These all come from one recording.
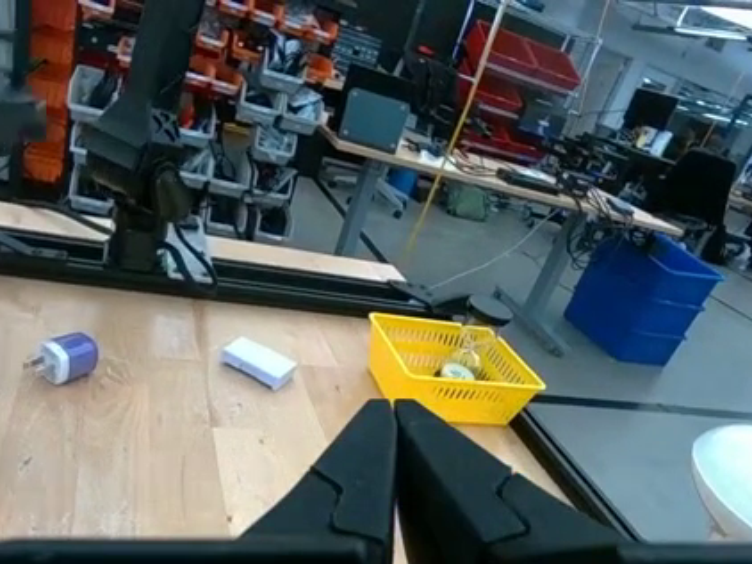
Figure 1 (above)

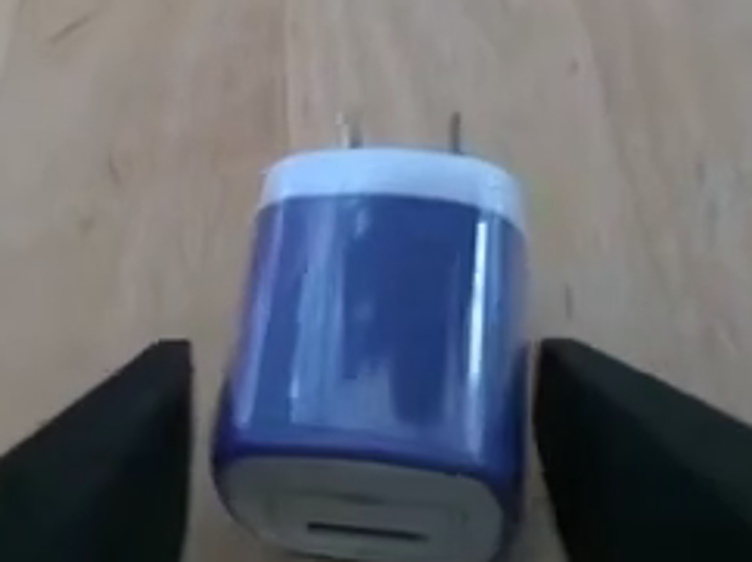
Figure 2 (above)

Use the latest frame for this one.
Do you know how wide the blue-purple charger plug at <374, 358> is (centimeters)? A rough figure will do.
approx. 3 cm

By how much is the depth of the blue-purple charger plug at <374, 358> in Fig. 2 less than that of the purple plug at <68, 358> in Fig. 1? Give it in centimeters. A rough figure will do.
35 cm

